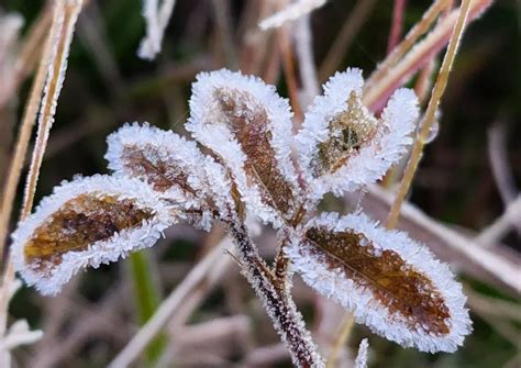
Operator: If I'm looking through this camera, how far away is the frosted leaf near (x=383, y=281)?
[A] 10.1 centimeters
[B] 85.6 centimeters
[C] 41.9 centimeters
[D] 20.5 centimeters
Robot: A
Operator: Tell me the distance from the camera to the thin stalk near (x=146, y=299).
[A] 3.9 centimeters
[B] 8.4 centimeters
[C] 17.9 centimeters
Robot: C
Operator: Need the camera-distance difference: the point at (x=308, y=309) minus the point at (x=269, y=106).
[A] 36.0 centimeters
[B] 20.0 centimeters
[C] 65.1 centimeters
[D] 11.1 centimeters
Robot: D
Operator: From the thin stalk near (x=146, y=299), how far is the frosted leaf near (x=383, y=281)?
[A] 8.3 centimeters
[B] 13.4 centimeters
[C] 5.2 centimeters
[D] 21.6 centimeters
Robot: A
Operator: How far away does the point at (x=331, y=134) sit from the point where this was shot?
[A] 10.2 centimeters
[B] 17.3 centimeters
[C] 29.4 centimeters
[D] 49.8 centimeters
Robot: A
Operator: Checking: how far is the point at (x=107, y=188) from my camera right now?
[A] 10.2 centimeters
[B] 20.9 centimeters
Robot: A
